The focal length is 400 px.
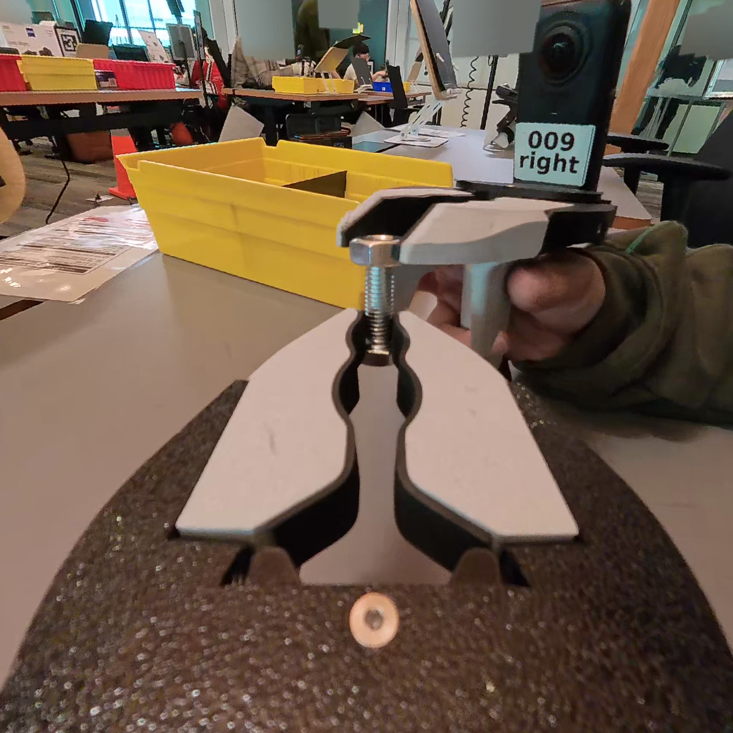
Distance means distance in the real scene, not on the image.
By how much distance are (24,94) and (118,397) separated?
1698 mm

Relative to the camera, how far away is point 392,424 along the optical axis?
0.829 feet

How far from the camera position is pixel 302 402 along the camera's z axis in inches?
3.49

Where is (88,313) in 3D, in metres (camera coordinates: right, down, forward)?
(-0.239, -0.047, 0.349)

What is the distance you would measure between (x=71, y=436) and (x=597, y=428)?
32.2cm

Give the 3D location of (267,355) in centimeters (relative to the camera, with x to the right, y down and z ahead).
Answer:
(-7.5, -0.9, 30.8)

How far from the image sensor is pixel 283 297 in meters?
0.383

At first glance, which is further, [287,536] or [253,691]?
[287,536]

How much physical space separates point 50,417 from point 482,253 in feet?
0.883

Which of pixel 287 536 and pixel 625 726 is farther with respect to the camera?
pixel 287 536

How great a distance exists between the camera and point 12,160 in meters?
0.288

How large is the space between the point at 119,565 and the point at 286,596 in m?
0.027

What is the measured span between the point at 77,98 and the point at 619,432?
2.000m

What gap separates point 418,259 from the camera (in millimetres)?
116

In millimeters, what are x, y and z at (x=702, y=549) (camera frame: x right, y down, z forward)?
(163, 88, 191)

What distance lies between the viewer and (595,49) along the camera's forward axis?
0.166 meters

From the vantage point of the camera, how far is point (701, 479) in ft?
0.732

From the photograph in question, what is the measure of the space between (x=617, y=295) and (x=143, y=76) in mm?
2324

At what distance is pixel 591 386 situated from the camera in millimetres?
242

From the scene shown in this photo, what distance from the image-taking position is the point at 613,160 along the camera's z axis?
32.09 inches
